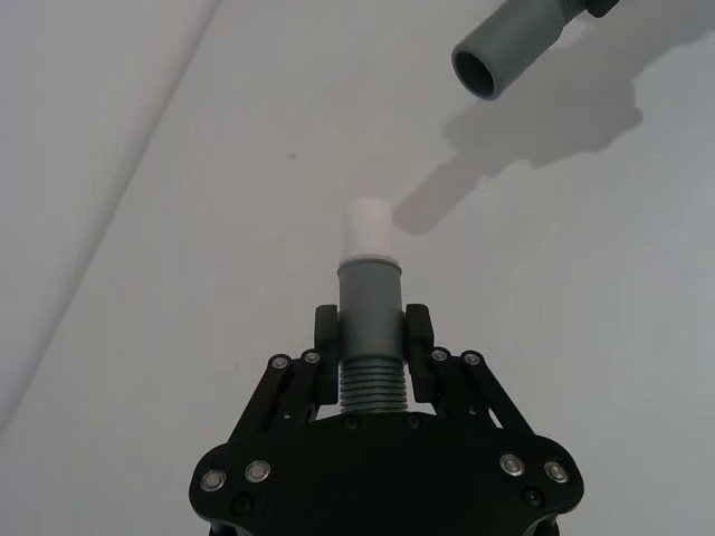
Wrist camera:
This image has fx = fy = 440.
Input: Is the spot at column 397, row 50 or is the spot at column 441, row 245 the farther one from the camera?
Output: The spot at column 397, row 50.
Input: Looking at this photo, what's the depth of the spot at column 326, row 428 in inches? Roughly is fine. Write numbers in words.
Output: Four inches.
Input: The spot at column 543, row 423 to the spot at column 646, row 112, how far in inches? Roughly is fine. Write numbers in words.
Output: Eight inches.
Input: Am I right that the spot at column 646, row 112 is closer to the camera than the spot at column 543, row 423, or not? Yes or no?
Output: No.
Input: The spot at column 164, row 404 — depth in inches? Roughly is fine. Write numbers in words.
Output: Nine inches.
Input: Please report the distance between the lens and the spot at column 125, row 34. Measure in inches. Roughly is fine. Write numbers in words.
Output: Fourteen inches.
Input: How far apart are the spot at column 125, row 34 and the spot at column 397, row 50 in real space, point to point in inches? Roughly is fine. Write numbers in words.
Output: Nine inches.
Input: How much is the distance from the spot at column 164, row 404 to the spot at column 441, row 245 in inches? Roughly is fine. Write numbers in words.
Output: Seven inches.
